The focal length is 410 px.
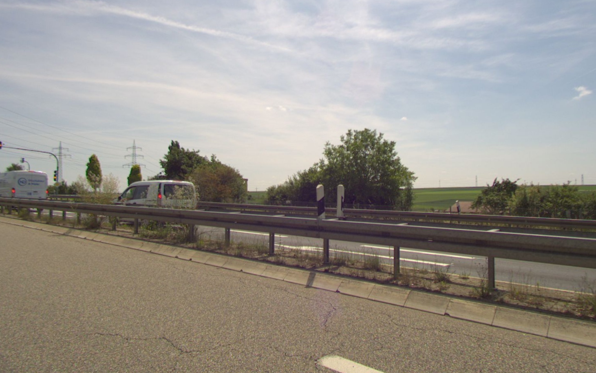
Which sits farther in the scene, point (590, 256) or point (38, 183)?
point (38, 183)

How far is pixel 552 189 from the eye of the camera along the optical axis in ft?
93.3

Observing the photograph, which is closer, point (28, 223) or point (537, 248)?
point (537, 248)

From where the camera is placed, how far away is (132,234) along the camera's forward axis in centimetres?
1110

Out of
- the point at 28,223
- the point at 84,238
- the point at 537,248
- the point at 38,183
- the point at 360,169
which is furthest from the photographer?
the point at 360,169

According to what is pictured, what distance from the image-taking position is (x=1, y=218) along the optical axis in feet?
55.9

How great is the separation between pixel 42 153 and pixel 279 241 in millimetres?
49766

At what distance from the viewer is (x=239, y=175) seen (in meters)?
34.6

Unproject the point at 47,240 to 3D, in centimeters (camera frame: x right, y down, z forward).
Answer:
(-669, 141, 1089)

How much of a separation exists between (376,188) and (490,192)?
13683 mm

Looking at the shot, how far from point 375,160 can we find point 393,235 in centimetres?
3405

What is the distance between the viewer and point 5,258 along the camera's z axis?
829cm

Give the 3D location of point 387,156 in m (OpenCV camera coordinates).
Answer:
(9.05, -2.99, 41.27)

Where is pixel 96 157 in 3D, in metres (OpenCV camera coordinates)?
(-26.44, -3.69, 53.40)

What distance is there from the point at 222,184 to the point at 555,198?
974 inches

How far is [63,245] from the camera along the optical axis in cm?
1006

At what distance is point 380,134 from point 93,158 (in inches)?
1468

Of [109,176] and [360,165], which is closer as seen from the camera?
[109,176]

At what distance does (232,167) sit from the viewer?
3445cm

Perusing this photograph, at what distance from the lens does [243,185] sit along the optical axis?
119ft

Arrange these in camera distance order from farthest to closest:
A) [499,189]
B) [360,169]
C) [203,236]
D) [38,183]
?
[499,189] → [360,169] → [38,183] → [203,236]

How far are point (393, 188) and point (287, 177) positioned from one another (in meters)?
16.1

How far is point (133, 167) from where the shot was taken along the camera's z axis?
6752 cm
